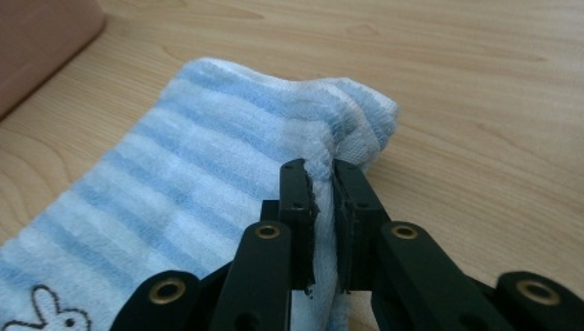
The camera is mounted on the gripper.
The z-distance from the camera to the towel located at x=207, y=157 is 0.116 m.
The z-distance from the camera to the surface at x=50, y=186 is 0.162 m.
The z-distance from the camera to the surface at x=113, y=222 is 0.102 m.
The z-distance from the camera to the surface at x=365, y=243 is 0.074 m.
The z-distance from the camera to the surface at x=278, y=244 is 0.065 m.
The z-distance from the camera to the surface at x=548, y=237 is 0.116 m.
